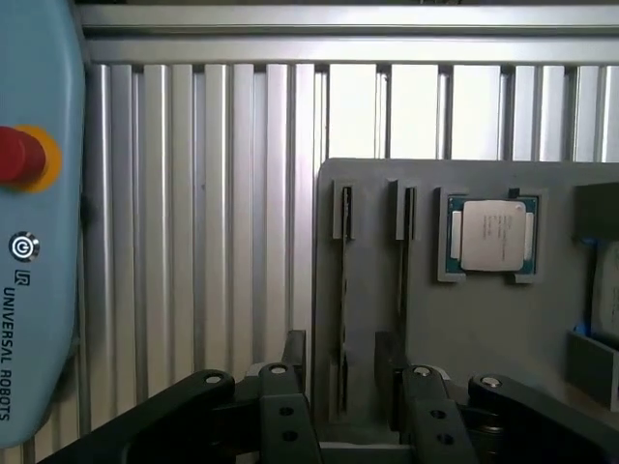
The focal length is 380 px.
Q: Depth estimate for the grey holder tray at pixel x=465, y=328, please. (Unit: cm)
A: 24.1 cm from the camera.
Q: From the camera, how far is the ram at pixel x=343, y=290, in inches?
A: Somewhere near 9.0 in.
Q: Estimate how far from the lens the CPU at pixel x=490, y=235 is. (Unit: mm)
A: About 225 mm from the camera.
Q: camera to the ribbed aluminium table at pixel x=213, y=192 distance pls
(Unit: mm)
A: Maybe 250 mm.
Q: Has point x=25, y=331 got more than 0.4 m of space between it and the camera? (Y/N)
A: N
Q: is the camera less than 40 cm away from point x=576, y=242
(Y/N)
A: Y
